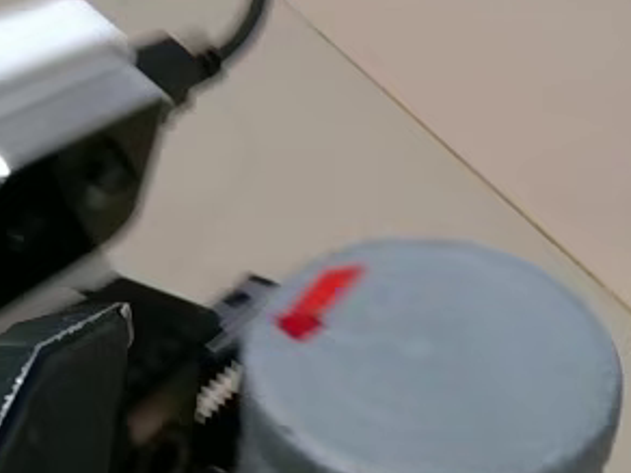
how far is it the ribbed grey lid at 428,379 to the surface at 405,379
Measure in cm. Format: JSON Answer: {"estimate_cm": 0.3}
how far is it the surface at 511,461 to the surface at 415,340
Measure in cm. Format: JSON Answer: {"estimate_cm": 2.1}
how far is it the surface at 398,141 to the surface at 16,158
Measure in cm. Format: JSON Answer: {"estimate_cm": 38.9}
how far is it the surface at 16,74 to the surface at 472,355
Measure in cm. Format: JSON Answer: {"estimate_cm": 8.3}
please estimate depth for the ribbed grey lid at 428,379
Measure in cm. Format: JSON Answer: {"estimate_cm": 10.8}
